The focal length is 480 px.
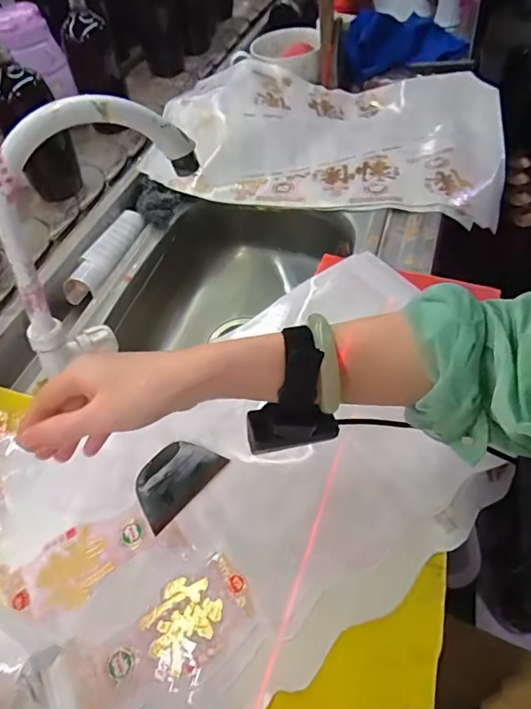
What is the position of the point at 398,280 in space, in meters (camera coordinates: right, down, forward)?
(0.165, -0.092, 0.596)

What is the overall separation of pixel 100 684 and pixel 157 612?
6.0 cm

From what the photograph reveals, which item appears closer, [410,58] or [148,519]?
[148,519]

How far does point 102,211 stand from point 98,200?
1.55 inches

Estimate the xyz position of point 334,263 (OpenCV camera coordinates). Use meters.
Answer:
(0.093, -0.122, 0.644)

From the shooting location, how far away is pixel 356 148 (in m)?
0.837

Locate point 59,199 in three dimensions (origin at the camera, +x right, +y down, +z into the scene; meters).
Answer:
(-0.335, -0.251, 0.768)

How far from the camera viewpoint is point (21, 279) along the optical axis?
442 millimetres

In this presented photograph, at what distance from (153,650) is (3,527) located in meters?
0.189

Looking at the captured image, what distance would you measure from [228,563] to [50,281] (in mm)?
447

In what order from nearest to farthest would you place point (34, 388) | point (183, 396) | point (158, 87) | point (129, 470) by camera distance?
1. point (183, 396)
2. point (129, 470)
3. point (34, 388)
4. point (158, 87)

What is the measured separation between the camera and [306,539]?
410 millimetres

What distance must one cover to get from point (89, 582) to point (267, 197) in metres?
0.569

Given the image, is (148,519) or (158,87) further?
(158,87)

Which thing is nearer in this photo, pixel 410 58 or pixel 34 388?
pixel 34 388

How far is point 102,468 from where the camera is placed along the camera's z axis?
47.5 centimetres

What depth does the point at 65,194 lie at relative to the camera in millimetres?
767

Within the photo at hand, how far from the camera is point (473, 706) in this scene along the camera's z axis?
39.7 cm

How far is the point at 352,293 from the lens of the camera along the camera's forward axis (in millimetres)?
588

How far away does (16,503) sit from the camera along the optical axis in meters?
0.467

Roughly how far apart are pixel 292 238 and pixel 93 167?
14.18 inches

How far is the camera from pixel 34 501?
0.465m

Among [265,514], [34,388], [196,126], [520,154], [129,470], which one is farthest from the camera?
[520,154]
